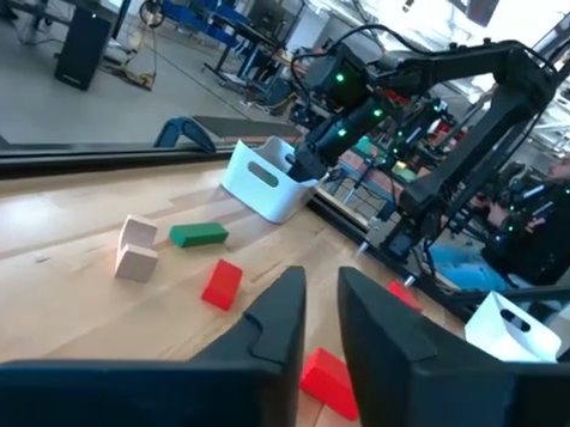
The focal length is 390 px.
Is the green bar block at column 189, row 235 horizontally offset to the right of the gripper? Write 1 for yes and 0 for no.

0

Looking at this photo, which direction (right or left) should the gripper shift to avoid the small plain tan wooden block at column 137, row 257?

right

Would a 710 mm forward shift leave the gripper's fingertips short of the green bar block at column 189, row 235? Write 1 for yes and 0 for no.

0

